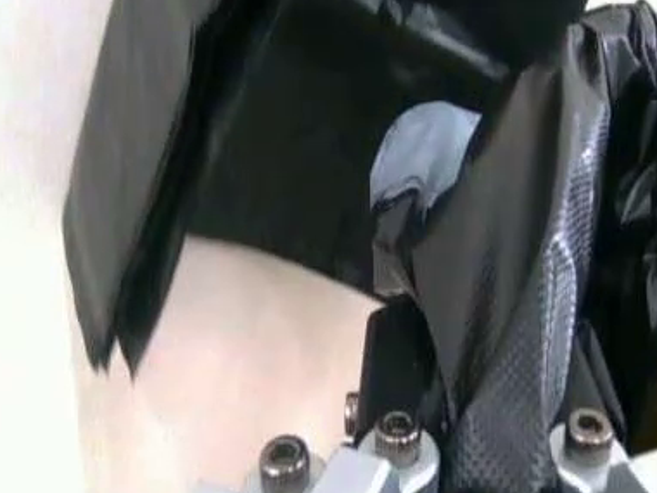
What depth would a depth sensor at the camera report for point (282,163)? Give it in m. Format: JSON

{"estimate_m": 0.303}

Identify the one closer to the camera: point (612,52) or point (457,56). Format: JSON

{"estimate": "point (612,52)"}

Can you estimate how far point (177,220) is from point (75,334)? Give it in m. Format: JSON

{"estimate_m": 0.127}

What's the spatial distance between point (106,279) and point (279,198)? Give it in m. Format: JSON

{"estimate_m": 0.104}

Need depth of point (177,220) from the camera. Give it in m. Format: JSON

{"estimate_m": 0.214}

